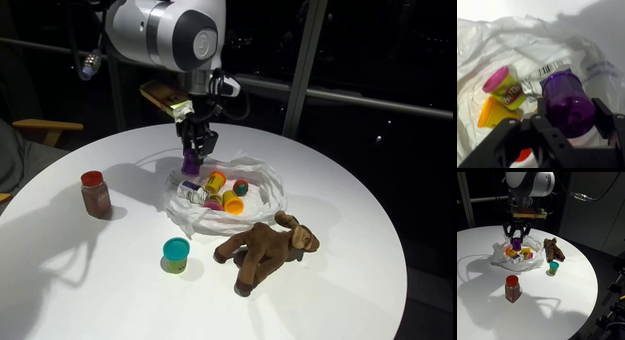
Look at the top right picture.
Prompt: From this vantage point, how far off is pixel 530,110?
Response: About 30.2 centimetres

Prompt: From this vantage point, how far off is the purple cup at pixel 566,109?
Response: About 14.8 centimetres

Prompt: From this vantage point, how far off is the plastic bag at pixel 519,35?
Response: About 21.9 centimetres

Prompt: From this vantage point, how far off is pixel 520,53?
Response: About 25.8 centimetres

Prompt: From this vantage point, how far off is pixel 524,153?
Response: About 27.5 centimetres

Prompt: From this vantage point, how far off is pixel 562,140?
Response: About 9.2 centimetres

